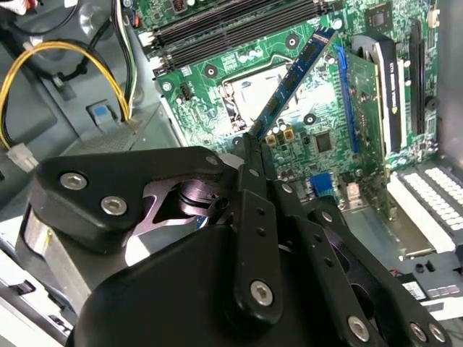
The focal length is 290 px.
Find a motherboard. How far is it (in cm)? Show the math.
Location: (359, 122)
Endpoints: (167, 109), (436, 109)
Apparent size = 436 − 167 = 269 px
True size ≈ 25.6 cm
Distance from the camera = focal length × true size / apparent size = 290 × 25.6 / 269 = 27.6 cm
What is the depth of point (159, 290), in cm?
6.1
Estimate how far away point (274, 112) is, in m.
0.165
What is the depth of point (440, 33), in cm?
24.1
